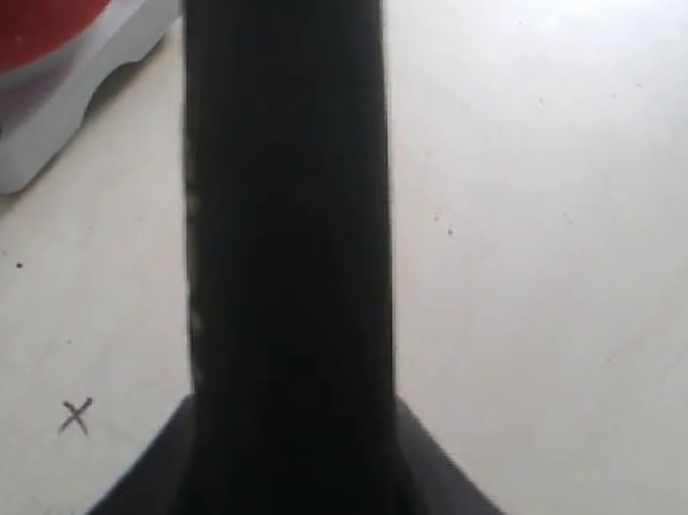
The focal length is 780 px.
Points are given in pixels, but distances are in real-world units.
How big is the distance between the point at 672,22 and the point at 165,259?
0.18 metres

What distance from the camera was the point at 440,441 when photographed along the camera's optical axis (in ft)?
0.65

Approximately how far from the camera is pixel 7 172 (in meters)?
0.19

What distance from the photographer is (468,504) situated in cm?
8.7

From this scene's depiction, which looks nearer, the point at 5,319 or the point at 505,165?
the point at 5,319

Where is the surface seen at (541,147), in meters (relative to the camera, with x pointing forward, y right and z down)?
(0.238, 0.059, -0.033)

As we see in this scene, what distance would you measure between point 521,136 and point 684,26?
77 mm

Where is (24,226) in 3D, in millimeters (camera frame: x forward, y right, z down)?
(202, -85, -8)

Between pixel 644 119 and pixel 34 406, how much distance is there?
19.5cm

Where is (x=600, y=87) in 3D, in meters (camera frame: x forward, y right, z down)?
(0.251, 0.080, -0.053)

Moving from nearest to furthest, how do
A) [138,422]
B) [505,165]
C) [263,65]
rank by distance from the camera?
1. [263,65]
2. [138,422]
3. [505,165]

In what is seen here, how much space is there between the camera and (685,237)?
23.2 centimetres

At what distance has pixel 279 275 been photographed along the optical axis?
0.250 ft

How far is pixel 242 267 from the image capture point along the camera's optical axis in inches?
3.01

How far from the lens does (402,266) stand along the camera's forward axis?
214 mm

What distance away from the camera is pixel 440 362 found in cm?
20.5

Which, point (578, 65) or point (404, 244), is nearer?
point (404, 244)

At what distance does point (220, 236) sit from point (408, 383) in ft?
0.43

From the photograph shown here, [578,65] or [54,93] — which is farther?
[578,65]

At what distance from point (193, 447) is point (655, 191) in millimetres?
185

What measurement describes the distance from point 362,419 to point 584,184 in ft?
0.57

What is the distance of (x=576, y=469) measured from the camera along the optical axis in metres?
0.20

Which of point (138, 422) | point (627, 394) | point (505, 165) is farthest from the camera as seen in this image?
point (505, 165)
